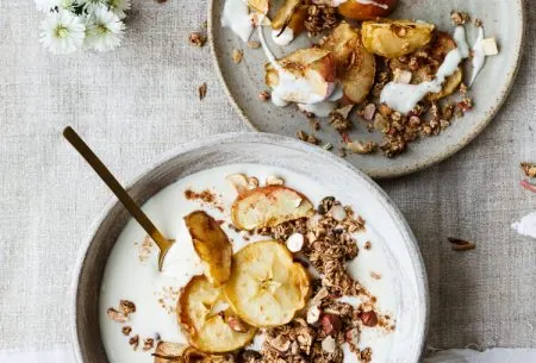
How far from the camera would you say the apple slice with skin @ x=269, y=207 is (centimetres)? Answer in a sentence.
The apple slice with skin @ x=269, y=207 is at a depth of 91.7 cm.
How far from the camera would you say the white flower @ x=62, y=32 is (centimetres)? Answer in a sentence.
The white flower @ x=62, y=32 is at a depth of 97.1 cm.
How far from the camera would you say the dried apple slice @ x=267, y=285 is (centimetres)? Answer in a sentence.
The dried apple slice @ x=267, y=285 is at a depth of 90.4 cm.
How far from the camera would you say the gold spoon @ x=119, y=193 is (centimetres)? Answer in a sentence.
The gold spoon @ x=119, y=193 is at a depth of 89.4 cm.
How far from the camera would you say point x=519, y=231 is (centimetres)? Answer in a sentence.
Point x=519, y=231 is at a depth of 97.4 cm.
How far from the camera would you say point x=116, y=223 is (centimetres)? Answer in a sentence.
Point x=116, y=223 is at a depth of 91.4 cm.
